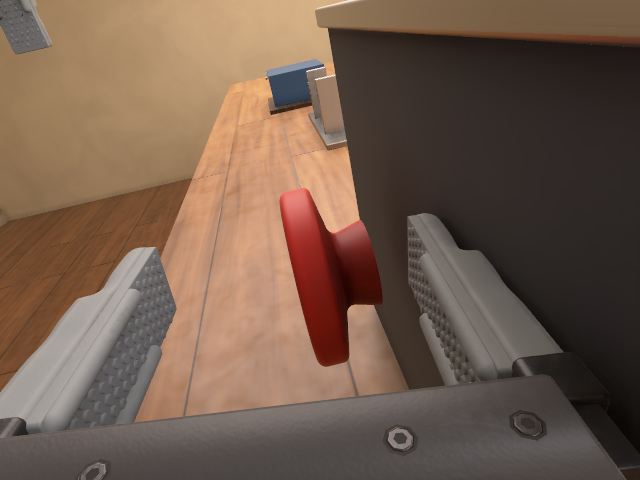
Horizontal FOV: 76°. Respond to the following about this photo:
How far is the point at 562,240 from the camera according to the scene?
0.079 m

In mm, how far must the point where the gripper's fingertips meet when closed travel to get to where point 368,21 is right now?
96

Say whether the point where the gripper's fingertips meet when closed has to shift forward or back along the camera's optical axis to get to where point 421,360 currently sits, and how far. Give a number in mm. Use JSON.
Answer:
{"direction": "forward", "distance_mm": 86}

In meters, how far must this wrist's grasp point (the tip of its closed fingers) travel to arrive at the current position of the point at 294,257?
0.007

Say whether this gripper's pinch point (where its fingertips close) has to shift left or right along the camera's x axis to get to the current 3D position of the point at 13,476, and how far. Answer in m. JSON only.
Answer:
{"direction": "left", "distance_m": 0.032}

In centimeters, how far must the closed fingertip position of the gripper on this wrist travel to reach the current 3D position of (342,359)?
5.3

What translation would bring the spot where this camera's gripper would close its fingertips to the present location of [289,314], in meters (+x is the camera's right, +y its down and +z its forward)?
(-0.019, 0.067, 0.266)

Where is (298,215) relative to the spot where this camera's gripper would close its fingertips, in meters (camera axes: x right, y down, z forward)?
(0.003, -0.019, 0.014)

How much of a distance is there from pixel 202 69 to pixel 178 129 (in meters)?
0.477

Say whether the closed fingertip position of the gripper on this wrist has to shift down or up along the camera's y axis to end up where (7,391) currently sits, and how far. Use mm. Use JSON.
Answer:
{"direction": "down", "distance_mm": 23}

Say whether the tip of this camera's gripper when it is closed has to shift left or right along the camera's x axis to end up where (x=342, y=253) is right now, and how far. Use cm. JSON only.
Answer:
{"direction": "right", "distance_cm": 2.2}

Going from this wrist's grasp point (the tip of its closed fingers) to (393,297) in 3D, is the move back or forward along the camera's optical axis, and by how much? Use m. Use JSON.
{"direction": "forward", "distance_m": 0.128}

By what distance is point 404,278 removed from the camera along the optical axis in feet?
0.758

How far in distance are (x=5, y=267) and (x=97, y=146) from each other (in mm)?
1090

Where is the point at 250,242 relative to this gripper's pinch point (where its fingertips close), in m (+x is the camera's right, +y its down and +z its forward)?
(-0.084, -0.005, 0.421)

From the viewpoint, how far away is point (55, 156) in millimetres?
3087

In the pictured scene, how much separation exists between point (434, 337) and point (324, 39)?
320.8 centimetres

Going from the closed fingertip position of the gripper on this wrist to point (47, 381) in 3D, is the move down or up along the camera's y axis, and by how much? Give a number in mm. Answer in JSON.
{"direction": "down", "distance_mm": 22}

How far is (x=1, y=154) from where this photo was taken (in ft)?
9.937

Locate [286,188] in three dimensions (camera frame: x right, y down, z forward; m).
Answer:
(-0.059, -0.091, 0.727)
